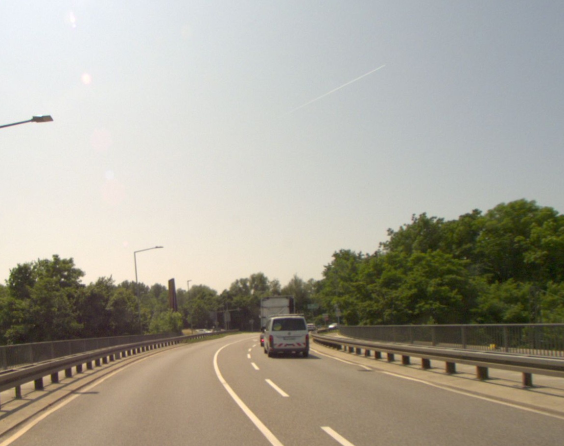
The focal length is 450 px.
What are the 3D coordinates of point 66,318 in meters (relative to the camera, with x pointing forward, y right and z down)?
(32.43, -17.05, 7.01)

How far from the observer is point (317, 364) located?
59.6ft

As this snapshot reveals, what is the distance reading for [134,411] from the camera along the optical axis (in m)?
7.80

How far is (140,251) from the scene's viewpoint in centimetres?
3843

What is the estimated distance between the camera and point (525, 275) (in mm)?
77549

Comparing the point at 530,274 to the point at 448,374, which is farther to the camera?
the point at 530,274

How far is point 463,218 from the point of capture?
75451mm

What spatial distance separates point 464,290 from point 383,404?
188 feet

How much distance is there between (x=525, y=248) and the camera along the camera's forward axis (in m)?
76.9

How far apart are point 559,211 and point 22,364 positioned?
246ft

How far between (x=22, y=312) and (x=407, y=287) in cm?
4043

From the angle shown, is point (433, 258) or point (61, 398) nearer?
point (61, 398)

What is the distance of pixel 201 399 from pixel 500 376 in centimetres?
606

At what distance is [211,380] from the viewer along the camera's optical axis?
12624 mm

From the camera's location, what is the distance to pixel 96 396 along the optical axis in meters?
9.53

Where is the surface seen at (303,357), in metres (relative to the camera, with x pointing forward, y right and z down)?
(21.86, 1.00, 6.34)

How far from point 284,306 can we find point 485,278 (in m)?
37.0

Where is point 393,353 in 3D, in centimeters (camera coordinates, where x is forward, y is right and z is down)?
(1558, 347, 422)

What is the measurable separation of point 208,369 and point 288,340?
4831 millimetres

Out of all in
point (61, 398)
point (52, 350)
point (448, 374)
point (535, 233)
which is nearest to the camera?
point (61, 398)

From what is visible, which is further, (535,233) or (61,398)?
(535,233)

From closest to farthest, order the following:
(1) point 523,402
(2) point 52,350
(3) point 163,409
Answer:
(3) point 163,409, (1) point 523,402, (2) point 52,350

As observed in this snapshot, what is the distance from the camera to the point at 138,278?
125 feet
